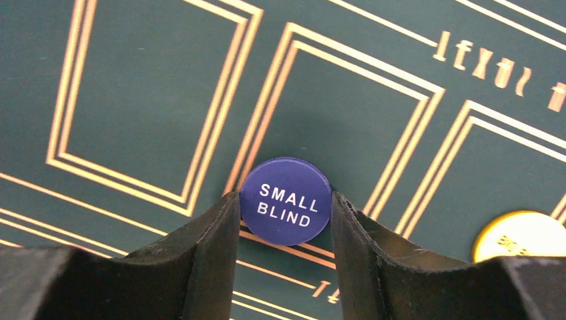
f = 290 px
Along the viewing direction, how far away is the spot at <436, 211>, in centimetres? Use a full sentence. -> The camera is separated from the spot at <436, 211> by 15.1cm.
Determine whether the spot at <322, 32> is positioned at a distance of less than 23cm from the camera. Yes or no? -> Yes.
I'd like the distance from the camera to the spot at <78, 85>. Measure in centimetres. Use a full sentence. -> Seen from the camera, the spot at <78, 85> lies at a depth of 13.8cm.
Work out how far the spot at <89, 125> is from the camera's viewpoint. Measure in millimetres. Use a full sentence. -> From the lens, the spot at <89, 125> is about 143mm away.
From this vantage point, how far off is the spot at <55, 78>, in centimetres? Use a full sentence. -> The camera is separated from the spot at <55, 78> by 13.8cm.
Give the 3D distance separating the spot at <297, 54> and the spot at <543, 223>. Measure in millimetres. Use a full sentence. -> The spot at <297, 54> and the spot at <543, 223> sit about 154mm from each other.
